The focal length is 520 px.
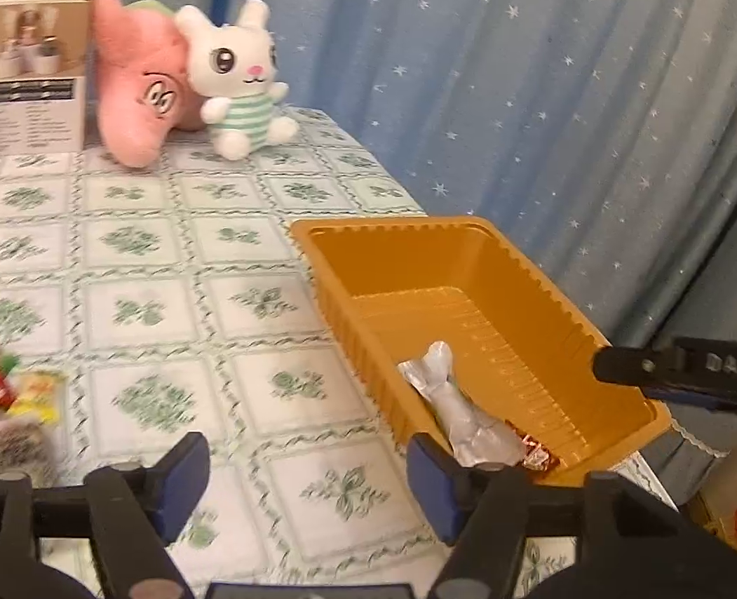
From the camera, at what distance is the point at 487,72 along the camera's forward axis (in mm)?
874

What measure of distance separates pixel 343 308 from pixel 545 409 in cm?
20.3

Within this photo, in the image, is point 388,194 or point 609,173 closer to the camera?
point 388,194

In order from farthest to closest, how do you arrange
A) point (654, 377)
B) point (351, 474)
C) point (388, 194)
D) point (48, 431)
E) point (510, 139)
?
point (510, 139)
point (388, 194)
point (351, 474)
point (48, 431)
point (654, 377)

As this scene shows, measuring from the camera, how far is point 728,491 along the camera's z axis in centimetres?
116.5

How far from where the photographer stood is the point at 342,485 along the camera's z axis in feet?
1.019

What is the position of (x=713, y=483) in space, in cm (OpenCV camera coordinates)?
(100.4, 50.6, 119.6)

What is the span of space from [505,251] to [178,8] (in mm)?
565

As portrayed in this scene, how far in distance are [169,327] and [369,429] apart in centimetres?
16.3

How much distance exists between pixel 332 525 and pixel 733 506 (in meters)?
1.458

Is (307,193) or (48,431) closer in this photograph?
(48,431)

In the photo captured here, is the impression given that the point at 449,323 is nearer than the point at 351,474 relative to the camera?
No

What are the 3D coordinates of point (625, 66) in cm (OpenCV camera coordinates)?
(53.8, -47.4, 91.2)

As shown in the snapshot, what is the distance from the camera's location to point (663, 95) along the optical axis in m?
0.949

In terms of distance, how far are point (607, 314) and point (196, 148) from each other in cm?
104.1

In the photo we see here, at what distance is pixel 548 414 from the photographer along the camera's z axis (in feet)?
1.365

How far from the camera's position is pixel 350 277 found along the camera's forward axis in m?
0.446

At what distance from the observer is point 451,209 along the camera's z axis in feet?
3.396

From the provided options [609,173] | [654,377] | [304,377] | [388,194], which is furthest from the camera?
[609,173]

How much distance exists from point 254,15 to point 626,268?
3.248 feet

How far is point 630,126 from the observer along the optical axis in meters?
1.008

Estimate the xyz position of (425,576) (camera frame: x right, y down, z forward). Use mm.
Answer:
(37, 161, 276)

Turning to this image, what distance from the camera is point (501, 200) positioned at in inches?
42.80
